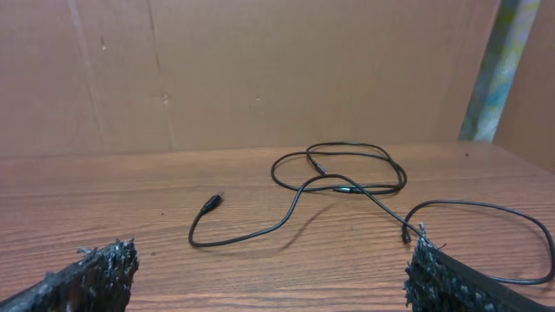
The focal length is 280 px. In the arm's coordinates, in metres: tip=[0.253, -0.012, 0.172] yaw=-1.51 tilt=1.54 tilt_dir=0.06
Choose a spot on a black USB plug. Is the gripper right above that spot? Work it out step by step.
Black USB plug: at (217, 198)
Where the gripper would land: below the picture
Gap right in the picture ~ -0.094 m
Gap up in the picture ~ 0.293 m
Picture right, in the arm's axes = (cos(yaw), sin(yaw)) = (cos(-1.51), sin(-1.51)) = (0.061, -0.998)
Picture up, in the arm's axes = (-sin(yaw), cos(yaw)) = (0.998, 0.061)
Move = gap right * picture right + gap up * picture up = -0.094 * (0.061, -0.998) + 0.293 * (0.998, 0.061) = (0.287, 0.112) m
New position = tip + move = (0.253, -0.012) + (0.287, 0.112) = (0.540, 0.100) m
Length of the move = sqrt(0.287**2 + 0.112**2) = 0.308 m
Lined up (within 0.02 m)? 0.308 >= 0.02, so no
